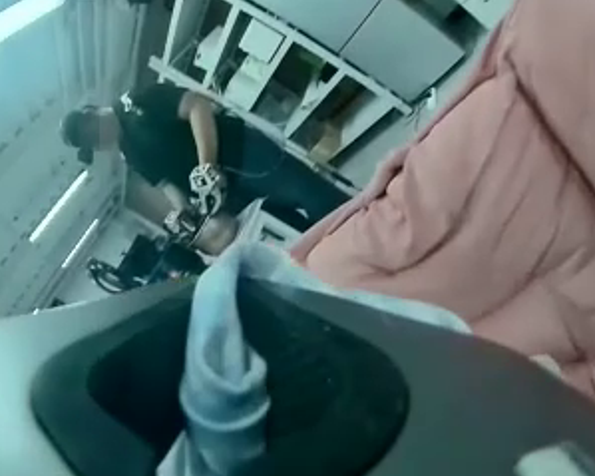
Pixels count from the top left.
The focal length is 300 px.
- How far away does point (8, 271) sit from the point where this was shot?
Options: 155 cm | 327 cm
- 327 cm
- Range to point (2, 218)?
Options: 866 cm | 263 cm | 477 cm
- 263 cm
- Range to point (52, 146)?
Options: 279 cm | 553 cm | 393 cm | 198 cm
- 279 cm
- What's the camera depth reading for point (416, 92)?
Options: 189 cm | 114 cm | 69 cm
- 189 cm
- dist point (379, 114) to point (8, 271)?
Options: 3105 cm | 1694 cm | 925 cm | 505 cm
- 505 cm
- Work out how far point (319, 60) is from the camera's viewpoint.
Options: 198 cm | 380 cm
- 198 cm
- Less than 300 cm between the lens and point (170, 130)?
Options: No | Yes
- Yes
